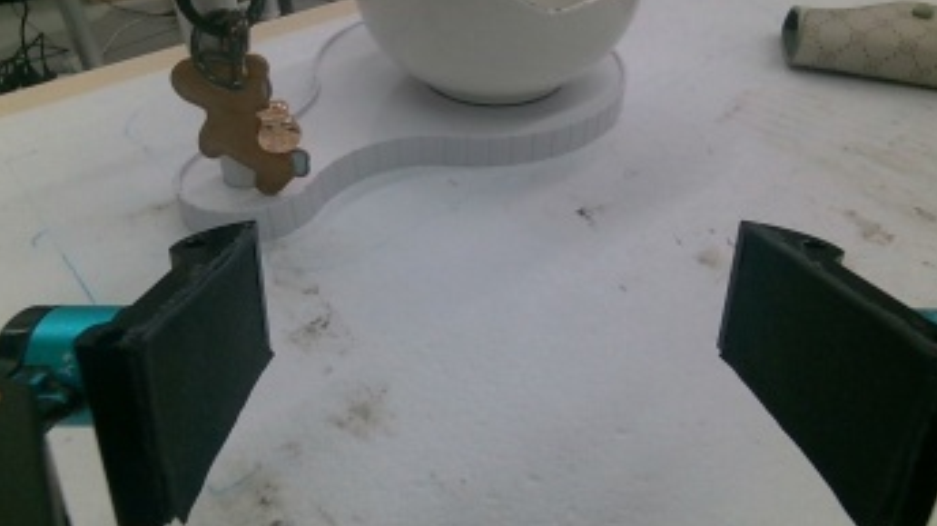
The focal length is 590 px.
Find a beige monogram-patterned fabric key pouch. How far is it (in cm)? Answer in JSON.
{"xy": [908, 42], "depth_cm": 32.7}
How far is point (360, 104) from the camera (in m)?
0.29
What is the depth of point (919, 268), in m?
0.23
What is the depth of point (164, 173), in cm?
26.7
